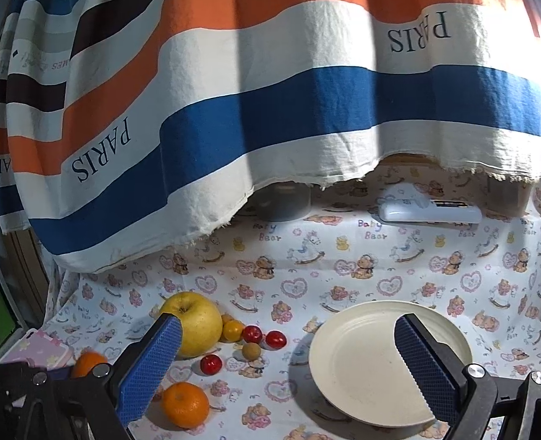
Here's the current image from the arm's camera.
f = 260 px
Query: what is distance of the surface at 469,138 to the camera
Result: 19.7 centimetres
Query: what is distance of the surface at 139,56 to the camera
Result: 24.0 centimetres
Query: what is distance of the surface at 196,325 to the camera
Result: 27.7 centimetres
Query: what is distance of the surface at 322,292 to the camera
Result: 33.5 centimetres
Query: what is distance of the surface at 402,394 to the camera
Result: 19.5 centimetres
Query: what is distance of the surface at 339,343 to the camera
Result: 28.5 centimetres
